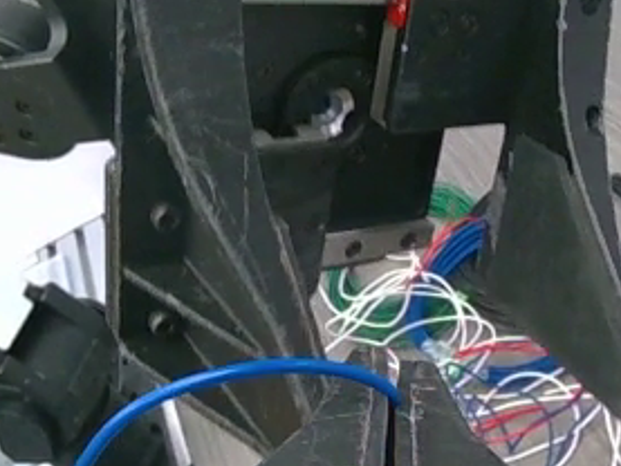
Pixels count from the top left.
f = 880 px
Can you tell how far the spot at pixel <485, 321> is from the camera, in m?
0.563 m.
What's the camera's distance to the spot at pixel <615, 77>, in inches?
27.2 in.
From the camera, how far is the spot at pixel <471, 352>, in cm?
54.4 cm.
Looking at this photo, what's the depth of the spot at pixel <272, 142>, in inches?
8.8 in.
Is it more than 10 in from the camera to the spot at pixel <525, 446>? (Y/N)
Y.
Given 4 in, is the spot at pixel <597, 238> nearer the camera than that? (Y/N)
N.
